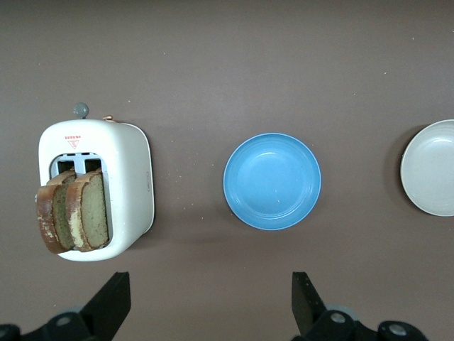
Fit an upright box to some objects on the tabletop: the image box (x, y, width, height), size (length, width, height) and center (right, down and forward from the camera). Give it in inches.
- blue plate: [223, 133, 98, 97], [7.7, 7.6, 0.7], [3.6, 0.9, 22.5] in

